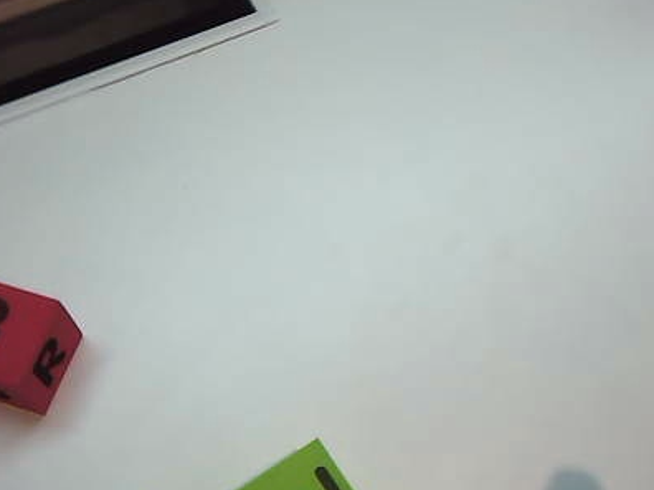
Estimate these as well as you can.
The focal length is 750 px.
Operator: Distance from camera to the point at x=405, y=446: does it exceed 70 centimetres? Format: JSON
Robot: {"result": false}
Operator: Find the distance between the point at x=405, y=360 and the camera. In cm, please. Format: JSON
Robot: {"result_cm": 44.4}
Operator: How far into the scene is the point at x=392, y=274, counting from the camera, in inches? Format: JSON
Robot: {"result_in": 18.5}
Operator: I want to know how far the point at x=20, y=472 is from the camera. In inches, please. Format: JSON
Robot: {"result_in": 15.9}
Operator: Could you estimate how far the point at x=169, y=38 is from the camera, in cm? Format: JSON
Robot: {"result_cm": 54.8}
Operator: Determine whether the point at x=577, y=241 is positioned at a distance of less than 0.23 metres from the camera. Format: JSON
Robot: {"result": false}
